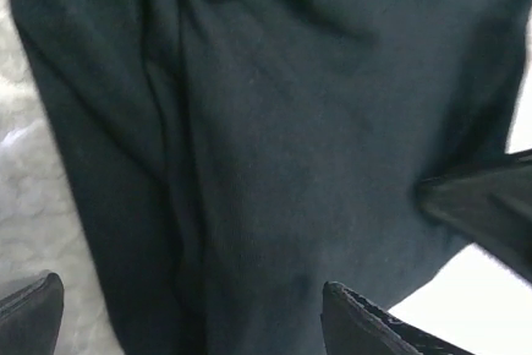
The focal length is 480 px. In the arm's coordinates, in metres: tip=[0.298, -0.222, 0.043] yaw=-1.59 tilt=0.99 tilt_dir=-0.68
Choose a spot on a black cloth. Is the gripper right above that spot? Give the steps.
Black cloth: pixel (252, 94)
Where the gripper would land: (146, 275)
Offset right in the image ~ 0.034 m
Offset up in the image ~ 0.063 m
Image right, in the arm's axes = (cos(yaw), sin(yaw)) = (cos(-1.59), sin(-1.59)) = (-0.019, -1.000)
Image up, in the arm's axes = (-sin(yaw), cos(yaw)) = (1.000, -0.019)
Move = offset right * image right + offset up * image up = 0.034 * (-0.019, -1.000) + 0.063 * (1.000, -0.019) = (0.062, -0.035) m
Goal = tip + move = (0.298, -0.222) + (0.062, -0.035) = (0.360, -0.257) m
Length of the move = sqrt(0.062**2 + (-0.035)**2) = 0.071 m
Lined up (within 0.02 m)? 0.071 >= 0.02, so no
